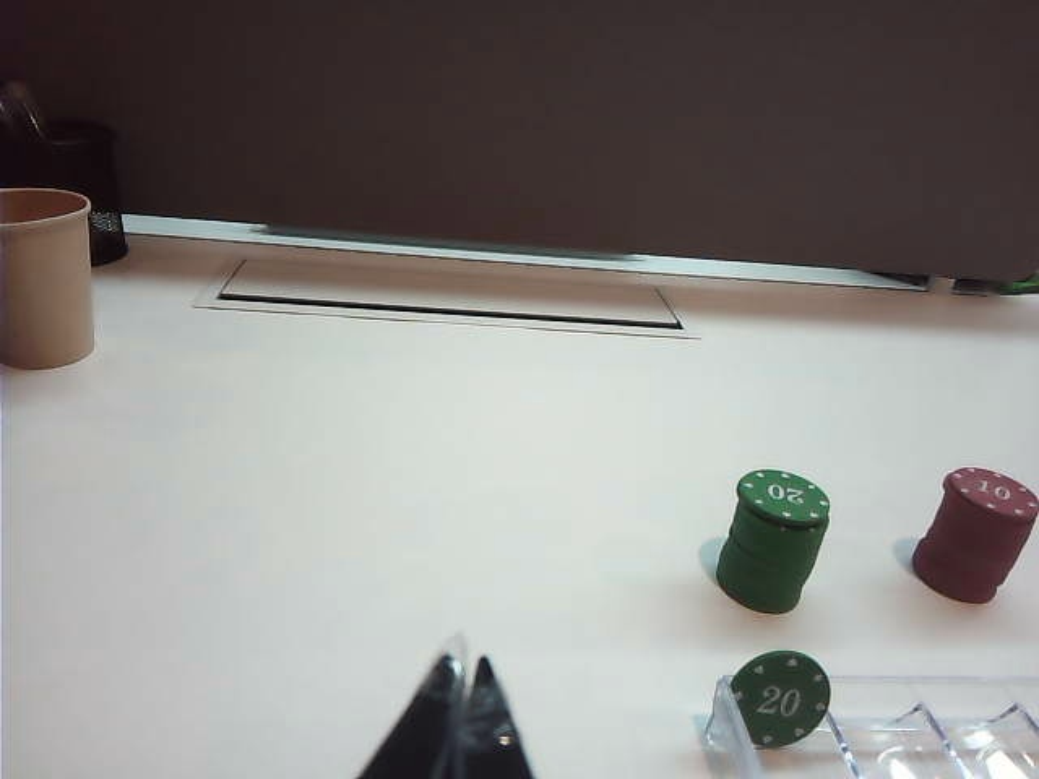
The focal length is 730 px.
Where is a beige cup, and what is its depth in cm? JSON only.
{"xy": [44, 276], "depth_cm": 42.1}
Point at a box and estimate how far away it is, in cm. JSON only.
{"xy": [908, 739], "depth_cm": 28.3}
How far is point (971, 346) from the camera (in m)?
0.655
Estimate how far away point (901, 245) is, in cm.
73.3
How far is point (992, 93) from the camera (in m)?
0.662
